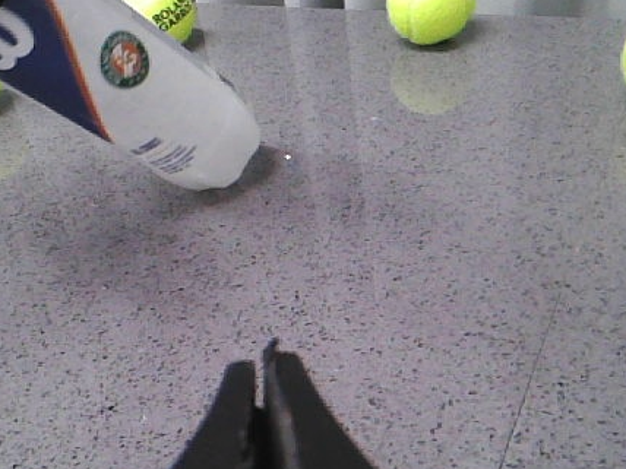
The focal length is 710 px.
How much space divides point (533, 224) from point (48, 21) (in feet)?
0.854

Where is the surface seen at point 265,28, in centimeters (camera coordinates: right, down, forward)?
(-4.5, -19.6, 67.5)

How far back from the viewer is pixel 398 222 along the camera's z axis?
1.313 feet

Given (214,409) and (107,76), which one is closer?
(214,409)

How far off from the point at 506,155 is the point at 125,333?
247 mm

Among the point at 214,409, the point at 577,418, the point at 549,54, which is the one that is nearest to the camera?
the point at 214,409

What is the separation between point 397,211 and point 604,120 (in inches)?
6.00

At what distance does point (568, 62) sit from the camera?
53.1 cm

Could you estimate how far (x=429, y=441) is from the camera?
0.285m

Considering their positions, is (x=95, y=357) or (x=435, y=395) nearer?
(x=435, y=395)

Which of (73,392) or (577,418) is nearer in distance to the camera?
(577,418)

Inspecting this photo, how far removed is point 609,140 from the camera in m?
0.440

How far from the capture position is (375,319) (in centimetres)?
34.2

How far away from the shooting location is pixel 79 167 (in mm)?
500

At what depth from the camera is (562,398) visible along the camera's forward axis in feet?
0.966

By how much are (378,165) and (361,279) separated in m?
0.109

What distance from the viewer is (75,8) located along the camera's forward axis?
1.072 feet

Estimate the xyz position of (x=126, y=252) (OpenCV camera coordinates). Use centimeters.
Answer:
(-10.9, 1.0, 41.1)

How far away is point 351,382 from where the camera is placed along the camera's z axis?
31.3cm

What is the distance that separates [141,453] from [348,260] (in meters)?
0.145

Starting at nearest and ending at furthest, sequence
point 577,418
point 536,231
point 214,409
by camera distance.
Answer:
1. point 214,409
2. point 577,418
3. point 536,231

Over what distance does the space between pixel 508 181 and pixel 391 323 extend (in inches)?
5.18

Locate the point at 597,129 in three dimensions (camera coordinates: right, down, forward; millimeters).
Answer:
(173, -64, 452)
